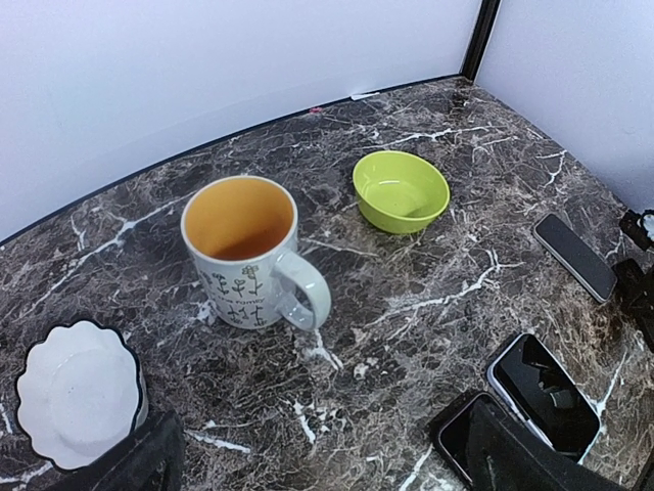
If you subtract the horizontal image position of the black phone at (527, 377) from that of the orange-lined mug, measured from the left edge, is the result positive?
No
If you crop this photo from the bottom edge upward, is the orange-lined mug the last of the two to be cut away, compared with the black phone?
Yes
If this photo were flipped upside down, would the orange-lined mug appear above the black phone?
No
Would a gripper starting at the left edge of the image have less or more risk of hitting the black phone than one at the right edge?
Less
